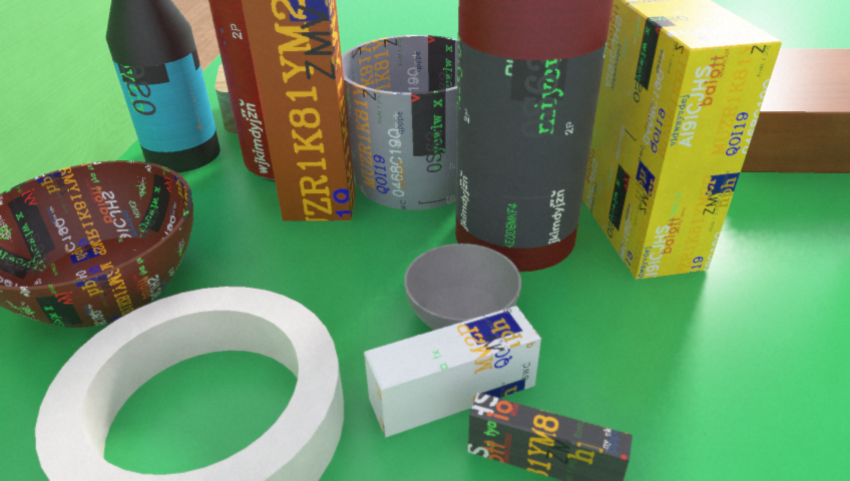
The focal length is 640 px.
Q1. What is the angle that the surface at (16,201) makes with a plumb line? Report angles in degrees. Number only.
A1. 11

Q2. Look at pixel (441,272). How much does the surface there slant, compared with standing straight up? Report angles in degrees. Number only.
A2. 29

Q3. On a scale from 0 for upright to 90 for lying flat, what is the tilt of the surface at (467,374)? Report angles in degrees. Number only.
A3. 0

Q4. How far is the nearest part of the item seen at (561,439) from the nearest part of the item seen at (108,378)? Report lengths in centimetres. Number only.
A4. 5

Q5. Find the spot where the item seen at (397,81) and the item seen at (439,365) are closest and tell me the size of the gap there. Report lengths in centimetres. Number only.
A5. 11

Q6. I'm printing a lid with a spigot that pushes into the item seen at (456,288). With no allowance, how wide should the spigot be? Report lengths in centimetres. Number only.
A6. 5

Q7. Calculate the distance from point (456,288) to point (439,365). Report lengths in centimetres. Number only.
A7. 8

